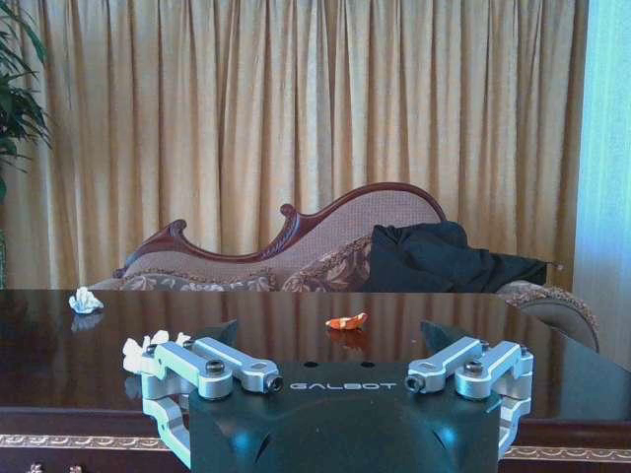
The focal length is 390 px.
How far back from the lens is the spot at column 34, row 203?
The spot at column 34, row 203 sits about 7.9 ft away.
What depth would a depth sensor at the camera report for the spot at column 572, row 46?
Maybe 7.6 ft.
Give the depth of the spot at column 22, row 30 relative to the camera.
7.5 ft.
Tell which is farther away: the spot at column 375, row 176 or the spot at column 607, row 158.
The spot at column 375, row 176, by depth.
